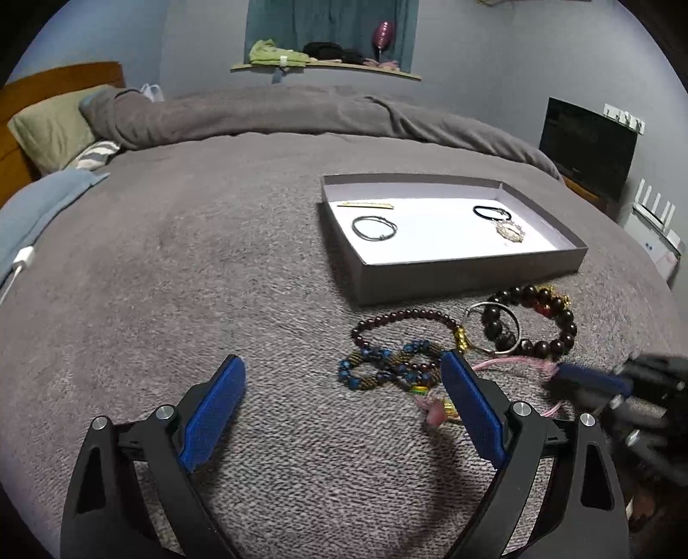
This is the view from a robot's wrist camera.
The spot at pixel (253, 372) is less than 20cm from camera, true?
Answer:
Yes
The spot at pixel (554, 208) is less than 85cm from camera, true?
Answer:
Yes
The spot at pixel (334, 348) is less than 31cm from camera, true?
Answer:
Yes
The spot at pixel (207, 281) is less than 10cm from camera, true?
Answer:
No
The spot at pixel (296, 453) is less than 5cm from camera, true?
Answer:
No
